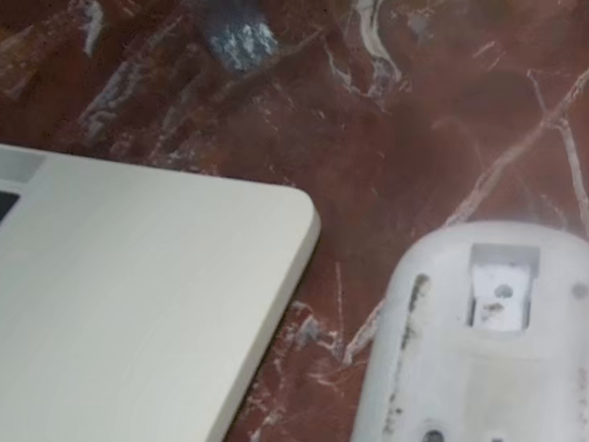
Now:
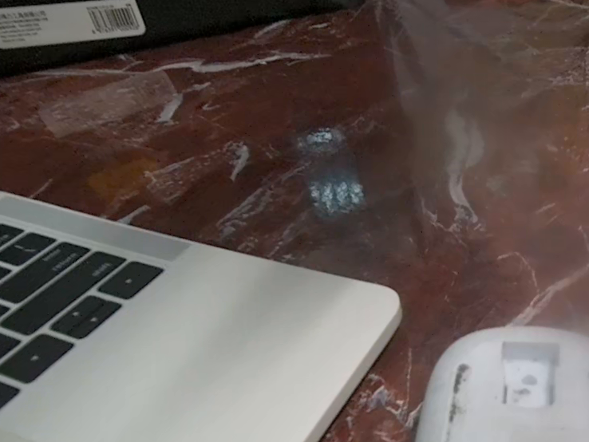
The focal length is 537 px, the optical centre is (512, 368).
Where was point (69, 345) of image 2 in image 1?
out of view
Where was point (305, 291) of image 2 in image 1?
[194, 206]
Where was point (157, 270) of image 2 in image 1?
[11, 198]
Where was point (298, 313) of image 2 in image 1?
[192, 236]
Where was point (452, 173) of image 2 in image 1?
[362, 12]
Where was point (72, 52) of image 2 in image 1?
out of view
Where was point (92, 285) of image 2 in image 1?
out of view
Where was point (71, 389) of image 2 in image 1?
out of view
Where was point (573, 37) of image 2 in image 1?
out of view
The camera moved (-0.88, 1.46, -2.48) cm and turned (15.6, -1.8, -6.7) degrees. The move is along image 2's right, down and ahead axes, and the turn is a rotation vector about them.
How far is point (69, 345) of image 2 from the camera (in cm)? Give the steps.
Same point in image 1: out of view, so can't triangulate
Depth by eye ≈ 17.2 cm
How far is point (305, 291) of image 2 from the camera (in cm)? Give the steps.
Same point in image 1: (194, 206)
Lens distortion: small, but non-square pixels can throw off triangulation
Depth by eye ≈ 18.2 cm
